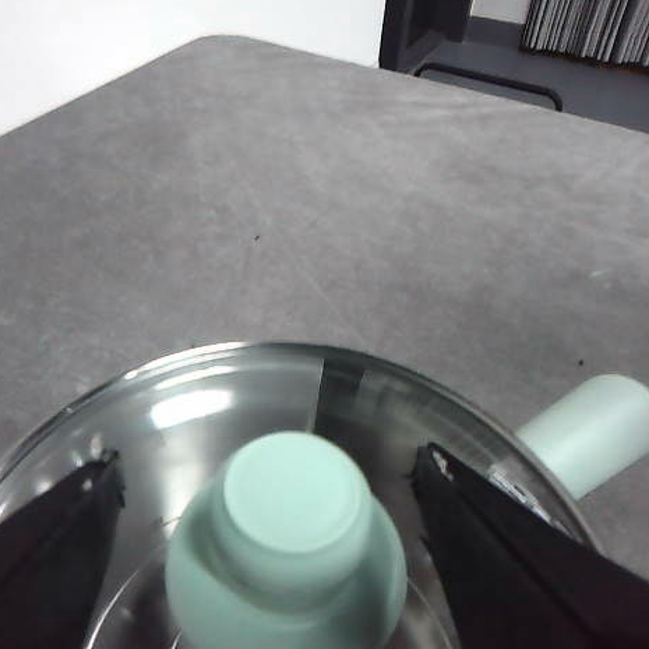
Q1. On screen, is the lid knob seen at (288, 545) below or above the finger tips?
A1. In the image, the lid knob seen at (288, 545) is below the finger tips.

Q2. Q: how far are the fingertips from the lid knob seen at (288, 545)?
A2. It's 1.7 cm.

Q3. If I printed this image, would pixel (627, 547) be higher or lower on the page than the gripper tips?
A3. Pixel (627, 547) is lower in the image.

